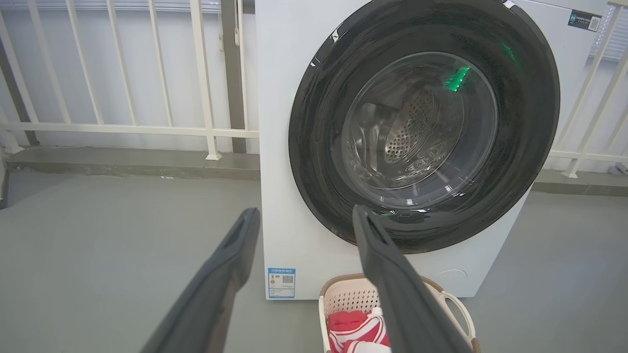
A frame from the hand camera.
For my depth test, please say which of the white washing machine seen at (280, 147) and the cream basket seen at (343, 296) is the farther object. -> The cream basket
The white railing seen at (122, 128) or the spot at pixel (480, 166): which one is nearer the camera? -> The spot at pixel (480, 166)
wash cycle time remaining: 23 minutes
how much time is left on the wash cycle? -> there are 23 minutes left on the wash cycle.
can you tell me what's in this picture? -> a white front-loading washing machine stands on a grey floor in front of a pale railing, with a basket of red and white fabric below it and two gripper fingers in the foreground.
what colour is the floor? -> the floor is grey.
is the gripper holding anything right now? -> no, nothing
